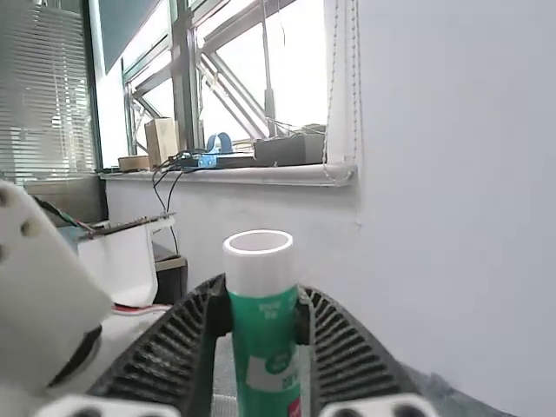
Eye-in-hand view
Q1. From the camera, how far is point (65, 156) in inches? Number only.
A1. 93.1

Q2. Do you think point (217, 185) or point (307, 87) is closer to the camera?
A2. point (307, 87)

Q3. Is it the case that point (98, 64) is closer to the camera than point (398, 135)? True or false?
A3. false

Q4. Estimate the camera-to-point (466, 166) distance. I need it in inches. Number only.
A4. 17.3

